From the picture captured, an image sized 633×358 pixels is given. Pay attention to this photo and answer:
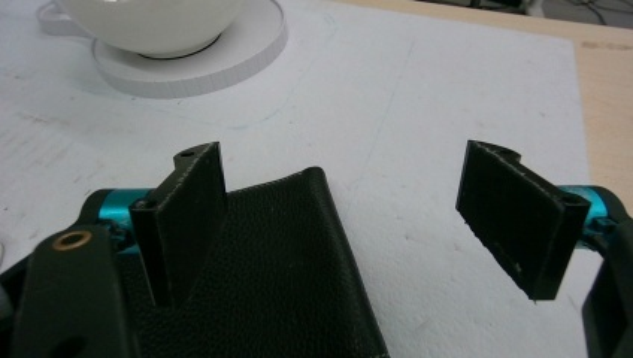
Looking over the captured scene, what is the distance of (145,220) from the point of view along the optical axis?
0.070m

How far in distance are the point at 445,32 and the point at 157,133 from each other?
0.255m

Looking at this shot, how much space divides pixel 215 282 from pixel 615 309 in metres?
0.130

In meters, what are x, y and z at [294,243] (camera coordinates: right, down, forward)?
(-0.010, 0.030, 0.150)

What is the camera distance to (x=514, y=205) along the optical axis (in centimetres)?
8.4

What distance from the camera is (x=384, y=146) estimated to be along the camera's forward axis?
201 millimetres

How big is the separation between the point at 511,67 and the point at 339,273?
222mm

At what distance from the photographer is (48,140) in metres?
0.219

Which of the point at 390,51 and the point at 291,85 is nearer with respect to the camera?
the point at 291,85

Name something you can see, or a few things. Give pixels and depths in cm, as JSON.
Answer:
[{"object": "wallet", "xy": [285, 275], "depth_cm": 14.1}]

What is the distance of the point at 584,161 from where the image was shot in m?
0.189

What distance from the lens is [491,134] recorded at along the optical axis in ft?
0.671

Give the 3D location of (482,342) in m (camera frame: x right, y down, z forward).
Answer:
(0.067, 0.066, 0.130)

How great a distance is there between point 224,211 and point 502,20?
338 millimetres

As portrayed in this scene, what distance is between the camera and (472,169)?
0.333 feet

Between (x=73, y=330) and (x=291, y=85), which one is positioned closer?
(x=73, y=330)

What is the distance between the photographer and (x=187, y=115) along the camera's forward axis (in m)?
0.228

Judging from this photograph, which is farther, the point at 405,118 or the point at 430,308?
the point at 405,118
